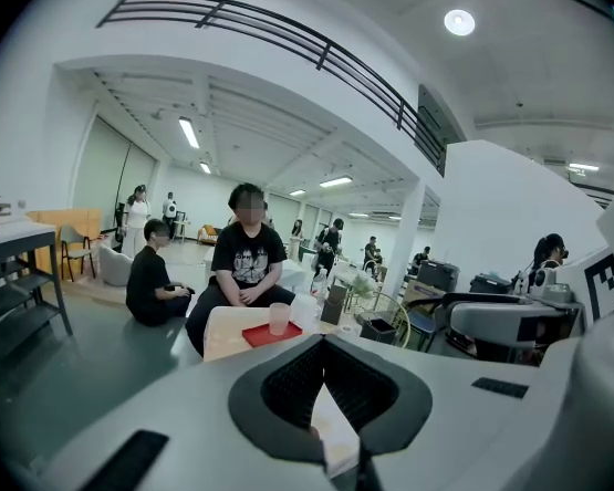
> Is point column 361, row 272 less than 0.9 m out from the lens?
yep
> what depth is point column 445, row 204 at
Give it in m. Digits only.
2.67
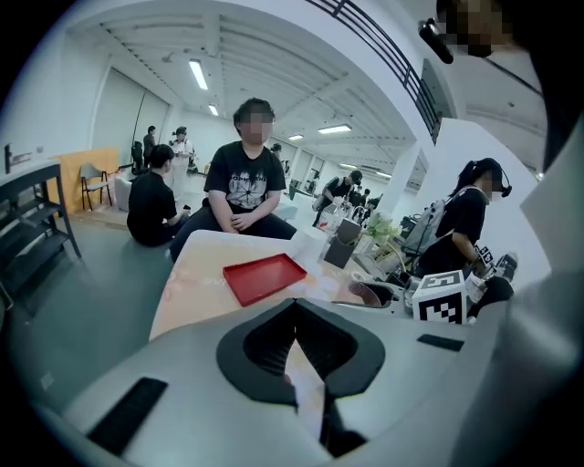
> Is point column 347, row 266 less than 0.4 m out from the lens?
nope
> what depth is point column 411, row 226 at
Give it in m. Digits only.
1.85
